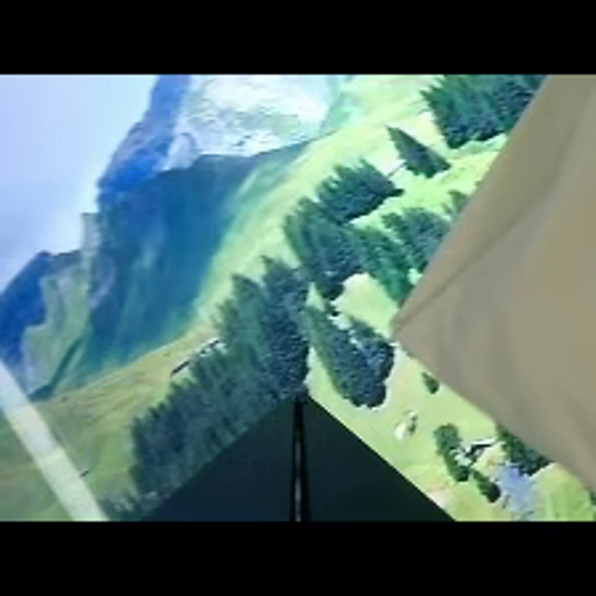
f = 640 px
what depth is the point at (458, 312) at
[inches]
13.6 inches
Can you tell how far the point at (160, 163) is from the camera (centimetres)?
42.3 centimetres
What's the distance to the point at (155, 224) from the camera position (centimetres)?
42.8 centimetres
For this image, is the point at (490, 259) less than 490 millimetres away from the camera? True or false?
true
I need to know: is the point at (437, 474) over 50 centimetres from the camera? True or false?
false
